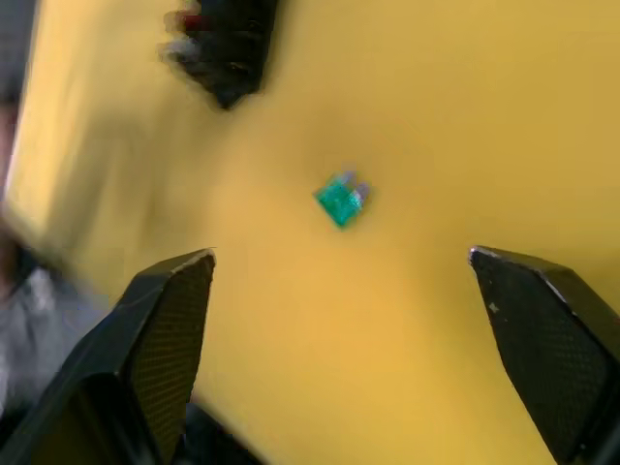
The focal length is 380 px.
Prompt: In the actual world, the black fuse box @ (226,47) is how far from the spot at pixel (267,83)?
Response: 1.1 in

Prompt: Of the small green fuse @ (340,201) and the black fuse box @ (226,47), which sits deeper in the scene?
Response: the black fuse box

Prompt: Could you work out the distance between the spot at pixel (170,442) and the small green fuse @ (340,201)?
Response: 3.3 in

Prompt: Along the optical axis, what's the offset from the spot at pixel (577,302) to the spot at pixel (372,200)?
Response: 2.2 in

Prompt: Identify whichever of the spot at pixel (505,297) and the spot at pixel (267,83) lies farther from the camera.
Response: the spot at pixel (267,83)

Prompt: How far would I have to move to get from the spot at pixel (577,302) to the spot at pixel (505,297) in a straight line?
Response: 0.7 in

Prompt: Estimate depth: the spot at pixel (170,442).
Response: 2.7 in

Prompt: please estimate depth for the spot at pixel (293,64)
Response: 6.1 in

